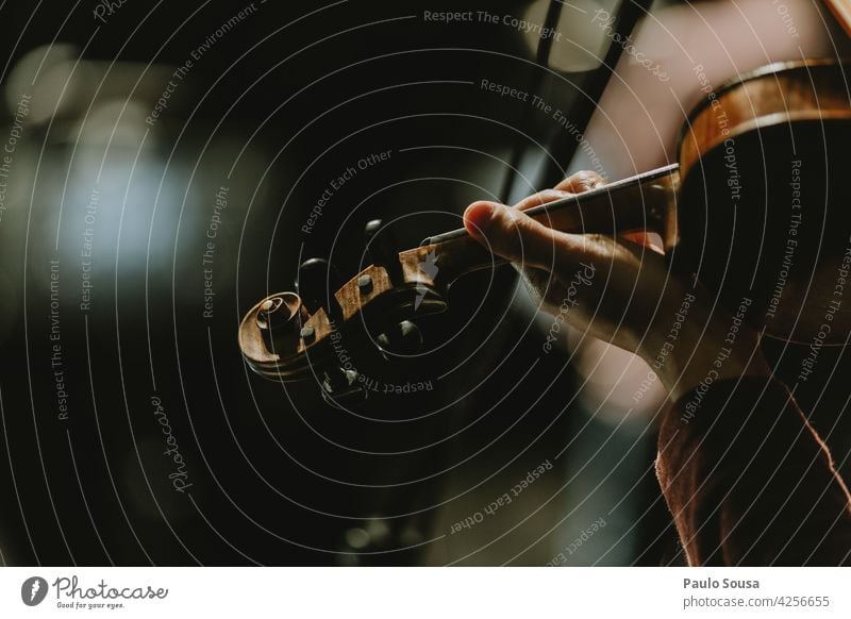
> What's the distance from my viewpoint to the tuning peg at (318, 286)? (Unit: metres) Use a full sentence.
The z-distance from the camera to the tuning peg at (318, 286) is 0.355 m.
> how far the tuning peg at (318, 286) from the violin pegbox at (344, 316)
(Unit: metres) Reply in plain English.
Straight-line distance, the tuning peg at (318, 286) to the violin pegbox at (344, 316): 0.018 m.
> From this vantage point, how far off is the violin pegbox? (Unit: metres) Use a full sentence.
Relative to the camera, the violin pegbox sits at a depth of 0.363 m.
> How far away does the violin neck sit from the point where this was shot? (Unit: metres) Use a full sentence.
From where the picture was taken, the violin neck is about 0.371 m away.
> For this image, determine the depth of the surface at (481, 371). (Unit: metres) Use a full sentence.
In this image, the depth of the surface at (481, 371) is roughly 0.417 m.
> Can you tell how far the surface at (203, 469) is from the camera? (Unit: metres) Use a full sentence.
By my estimate, the surface at (203, 469) is 0.400 m from the camera.
